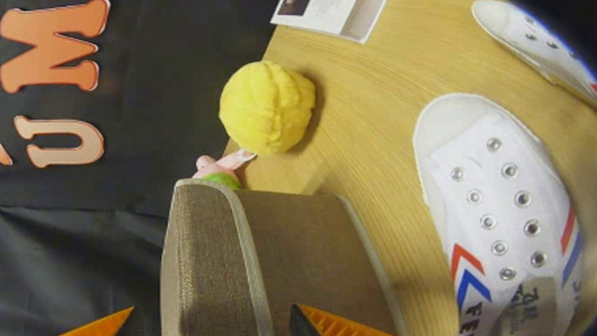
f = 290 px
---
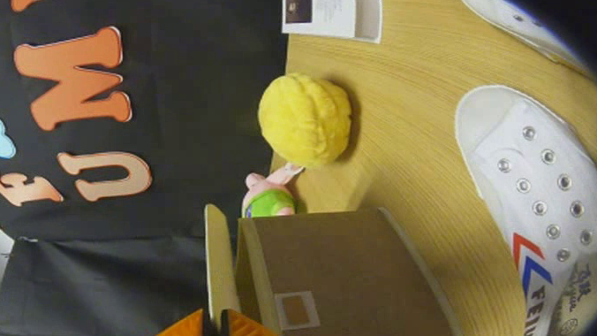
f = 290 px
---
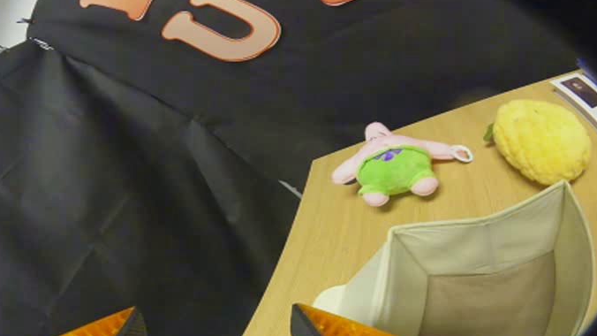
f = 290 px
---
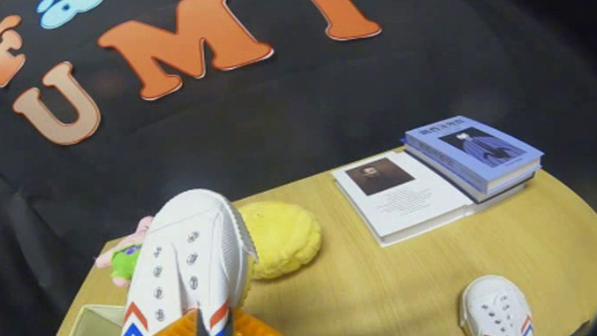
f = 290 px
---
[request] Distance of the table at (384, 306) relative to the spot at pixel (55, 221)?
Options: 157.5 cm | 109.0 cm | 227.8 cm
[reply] 109.0 cm
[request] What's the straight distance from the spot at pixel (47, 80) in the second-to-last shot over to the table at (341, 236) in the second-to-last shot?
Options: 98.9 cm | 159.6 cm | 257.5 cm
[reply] 98.9 cm
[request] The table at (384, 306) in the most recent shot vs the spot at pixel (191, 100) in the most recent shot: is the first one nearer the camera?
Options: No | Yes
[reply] Yes
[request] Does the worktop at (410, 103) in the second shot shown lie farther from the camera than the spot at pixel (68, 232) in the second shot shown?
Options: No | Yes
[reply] No
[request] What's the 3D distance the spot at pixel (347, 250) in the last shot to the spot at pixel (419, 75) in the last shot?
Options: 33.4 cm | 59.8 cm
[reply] 59.8 cm
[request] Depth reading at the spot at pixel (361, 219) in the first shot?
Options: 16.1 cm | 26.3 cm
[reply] 26.3 cm
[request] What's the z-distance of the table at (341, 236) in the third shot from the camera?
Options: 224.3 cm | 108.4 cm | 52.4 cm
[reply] 52.4 cm
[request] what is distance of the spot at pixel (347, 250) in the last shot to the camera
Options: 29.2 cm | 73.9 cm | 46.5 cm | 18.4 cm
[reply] 46.5 cm
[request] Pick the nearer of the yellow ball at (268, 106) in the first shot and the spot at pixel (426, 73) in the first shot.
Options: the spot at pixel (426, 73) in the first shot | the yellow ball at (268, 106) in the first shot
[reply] the spot at pixel (426, 73) in the first shot
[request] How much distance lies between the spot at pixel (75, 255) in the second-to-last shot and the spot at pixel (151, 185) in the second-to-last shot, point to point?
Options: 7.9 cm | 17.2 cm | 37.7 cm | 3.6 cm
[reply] 37.7 cm
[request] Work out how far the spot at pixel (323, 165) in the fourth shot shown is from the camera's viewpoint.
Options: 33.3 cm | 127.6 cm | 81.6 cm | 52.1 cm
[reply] 81.6 cm
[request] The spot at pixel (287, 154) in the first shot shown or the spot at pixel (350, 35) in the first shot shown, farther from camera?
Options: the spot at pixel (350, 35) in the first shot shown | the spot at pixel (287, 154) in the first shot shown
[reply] the spot at pixel (287, 154) in the first shot shown
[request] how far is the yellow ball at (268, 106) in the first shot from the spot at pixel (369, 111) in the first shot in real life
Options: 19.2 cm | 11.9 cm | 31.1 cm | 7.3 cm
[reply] 11.9 cm
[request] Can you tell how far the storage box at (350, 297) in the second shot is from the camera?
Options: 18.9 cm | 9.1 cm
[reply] 18.9 cm
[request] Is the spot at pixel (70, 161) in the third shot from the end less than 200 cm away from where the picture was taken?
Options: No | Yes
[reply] Yes
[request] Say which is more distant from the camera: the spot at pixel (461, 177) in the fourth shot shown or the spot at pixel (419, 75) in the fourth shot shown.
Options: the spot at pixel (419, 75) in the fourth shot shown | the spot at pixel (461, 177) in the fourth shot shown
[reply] the spot at pixel (419, 75) in the fourth shot shown
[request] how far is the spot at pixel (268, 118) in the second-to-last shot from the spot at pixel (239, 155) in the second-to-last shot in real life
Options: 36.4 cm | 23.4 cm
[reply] 23.4 cm
